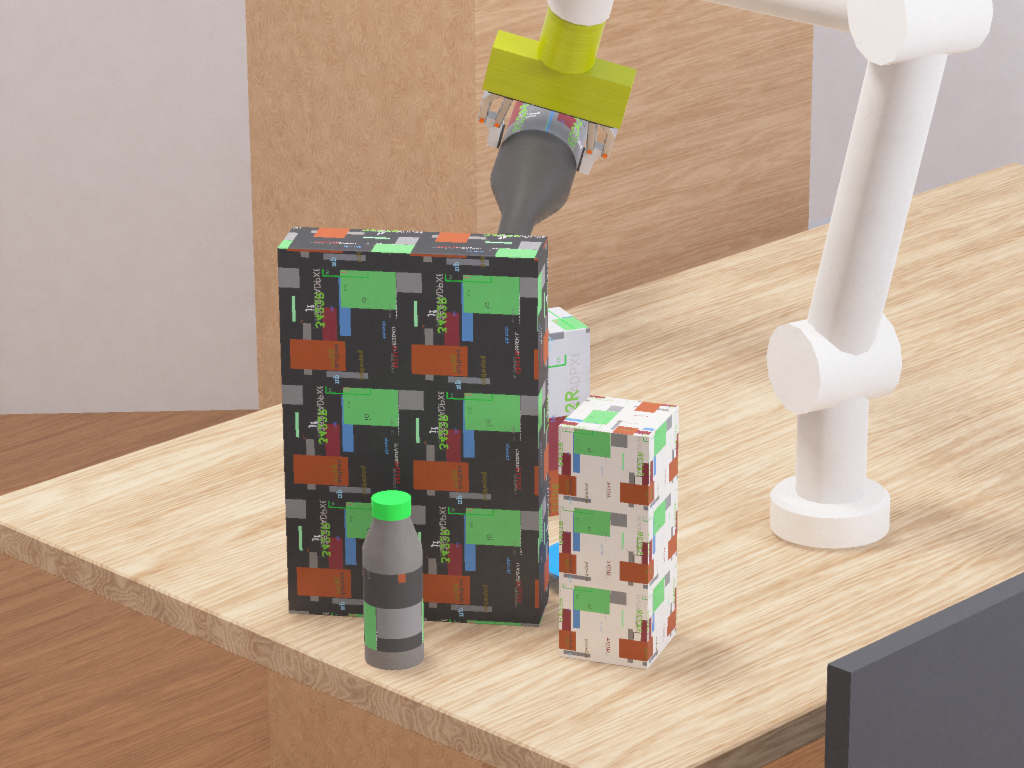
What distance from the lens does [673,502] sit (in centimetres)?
256.2

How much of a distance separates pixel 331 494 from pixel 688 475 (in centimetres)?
44.0

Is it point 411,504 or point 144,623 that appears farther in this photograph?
point 144,623

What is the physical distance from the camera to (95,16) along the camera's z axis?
5.387m

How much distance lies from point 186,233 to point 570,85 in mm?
2539

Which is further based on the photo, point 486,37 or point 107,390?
point 107,390

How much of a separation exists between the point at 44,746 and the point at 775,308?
4.803ft

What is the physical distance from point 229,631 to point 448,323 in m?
0.317

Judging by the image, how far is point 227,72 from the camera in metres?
5.427

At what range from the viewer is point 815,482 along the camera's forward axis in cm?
277.3

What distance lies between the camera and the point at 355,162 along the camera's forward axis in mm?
3906

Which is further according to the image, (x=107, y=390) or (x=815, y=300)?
(x=107, y=390)

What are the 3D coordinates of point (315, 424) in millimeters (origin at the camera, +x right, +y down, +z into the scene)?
(-154, 32, 2595)

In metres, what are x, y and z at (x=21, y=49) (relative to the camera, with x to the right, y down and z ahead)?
(-0.800, -0.545, 5.400)

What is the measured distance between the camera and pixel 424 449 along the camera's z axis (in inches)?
101.89

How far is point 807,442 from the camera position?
2.767 meters

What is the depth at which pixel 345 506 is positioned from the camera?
8.577 feet
